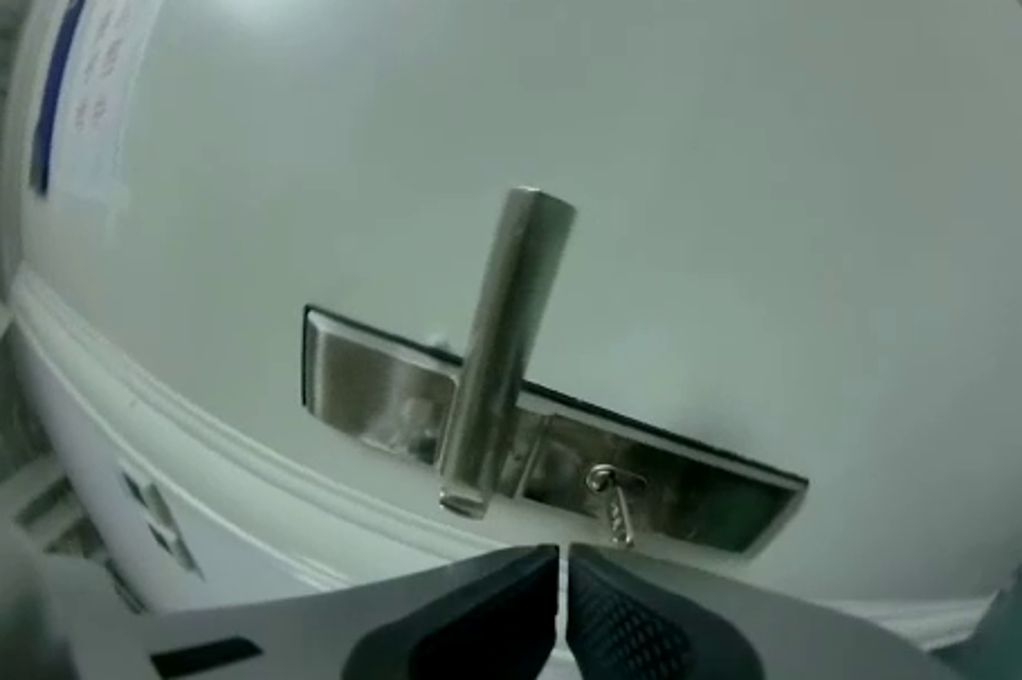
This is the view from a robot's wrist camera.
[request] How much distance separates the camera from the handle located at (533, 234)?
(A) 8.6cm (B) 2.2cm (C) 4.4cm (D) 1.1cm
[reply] A
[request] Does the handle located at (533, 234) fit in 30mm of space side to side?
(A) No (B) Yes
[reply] B
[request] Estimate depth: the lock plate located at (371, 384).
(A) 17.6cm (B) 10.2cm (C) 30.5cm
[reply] A
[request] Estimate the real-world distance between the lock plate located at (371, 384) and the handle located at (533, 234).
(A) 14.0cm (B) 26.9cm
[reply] A
